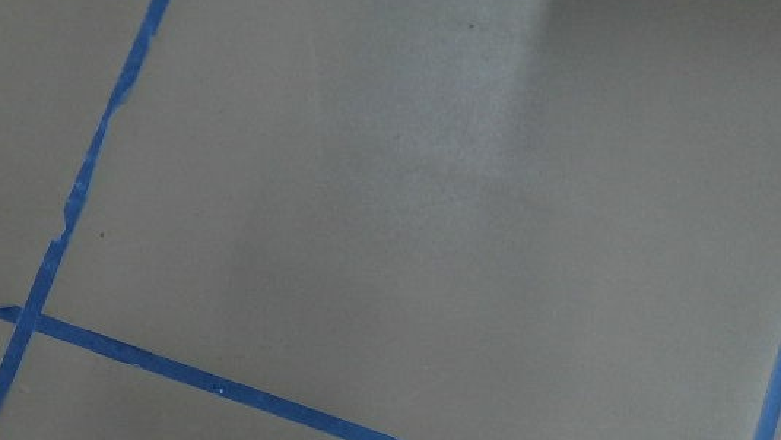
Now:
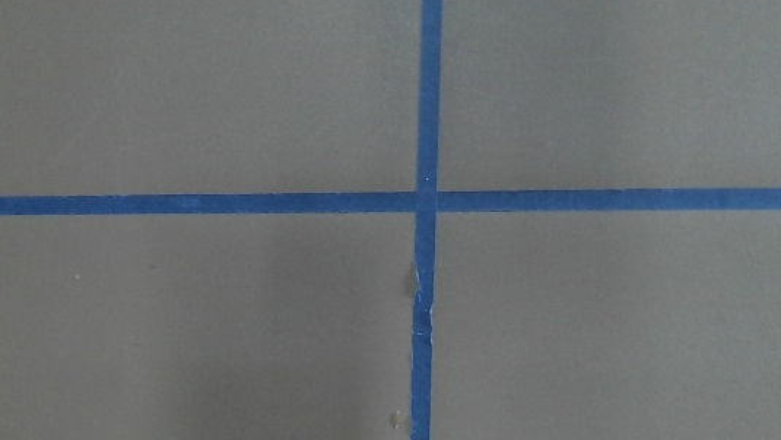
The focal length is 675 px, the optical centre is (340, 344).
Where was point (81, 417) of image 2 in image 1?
out of view
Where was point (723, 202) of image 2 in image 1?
out of view
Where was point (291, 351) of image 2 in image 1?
out of view
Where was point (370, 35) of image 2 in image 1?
[717, 397]
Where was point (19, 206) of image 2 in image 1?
[348, 432]
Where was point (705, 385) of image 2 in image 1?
out of view
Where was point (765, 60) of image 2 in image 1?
out of view
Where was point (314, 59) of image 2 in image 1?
[664, 399]
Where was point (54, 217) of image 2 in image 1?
out of view
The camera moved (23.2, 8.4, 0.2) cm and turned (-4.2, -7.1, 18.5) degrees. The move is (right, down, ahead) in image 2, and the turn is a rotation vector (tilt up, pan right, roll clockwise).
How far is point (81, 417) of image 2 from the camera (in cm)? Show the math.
Same point in image 1: out of view, so can't triangulate
Depth ≈ 35.8 cm
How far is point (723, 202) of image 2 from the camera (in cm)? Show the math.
Same point in image 1: out of view, so can't triangulate
Depth ≈ 32.2 cm
